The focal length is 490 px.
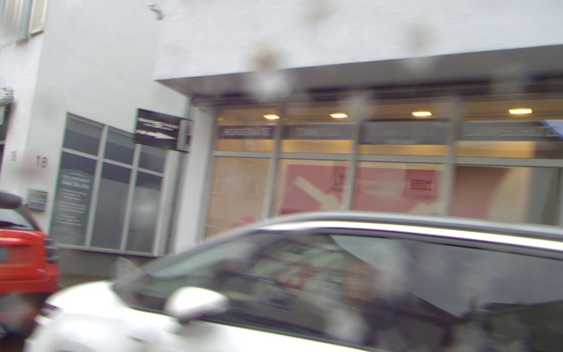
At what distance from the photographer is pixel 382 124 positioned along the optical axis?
610 cm

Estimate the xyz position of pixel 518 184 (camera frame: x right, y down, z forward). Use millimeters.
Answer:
(2860, 114, 6059)

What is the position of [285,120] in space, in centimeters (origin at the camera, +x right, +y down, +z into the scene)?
(6, -73, 681)

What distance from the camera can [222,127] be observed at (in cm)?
734

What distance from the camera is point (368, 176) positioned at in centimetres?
700

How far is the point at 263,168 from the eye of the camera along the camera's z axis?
787cm

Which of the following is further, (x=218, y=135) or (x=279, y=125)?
(x=218, y=135)

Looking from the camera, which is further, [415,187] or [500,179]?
[415,187]

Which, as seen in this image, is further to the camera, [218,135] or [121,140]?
[121,140]

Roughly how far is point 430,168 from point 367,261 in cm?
478

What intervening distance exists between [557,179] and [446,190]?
3.11m

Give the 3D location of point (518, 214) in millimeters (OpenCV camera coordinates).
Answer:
(2839, 459, 5974)

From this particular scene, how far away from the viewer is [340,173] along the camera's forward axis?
726 centimetres

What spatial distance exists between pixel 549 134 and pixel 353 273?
3.86 m

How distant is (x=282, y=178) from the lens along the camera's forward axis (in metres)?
7.72

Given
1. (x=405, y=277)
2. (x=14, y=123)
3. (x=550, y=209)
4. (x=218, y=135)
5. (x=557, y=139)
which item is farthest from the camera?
(x=14, y=123)

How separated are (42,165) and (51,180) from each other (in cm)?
35

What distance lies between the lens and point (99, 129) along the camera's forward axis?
1068 cm

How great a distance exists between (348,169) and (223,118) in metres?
2.51

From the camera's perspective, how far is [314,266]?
7.07 feet

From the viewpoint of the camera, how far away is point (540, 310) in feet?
5.79

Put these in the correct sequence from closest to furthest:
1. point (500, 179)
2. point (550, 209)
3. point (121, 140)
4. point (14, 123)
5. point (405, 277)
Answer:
1. point (405, 277)
2. point (500, 179)
3. point (550, 209)
4. point (14, 123)
5. point (121, 140)

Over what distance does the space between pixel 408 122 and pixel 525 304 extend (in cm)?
434
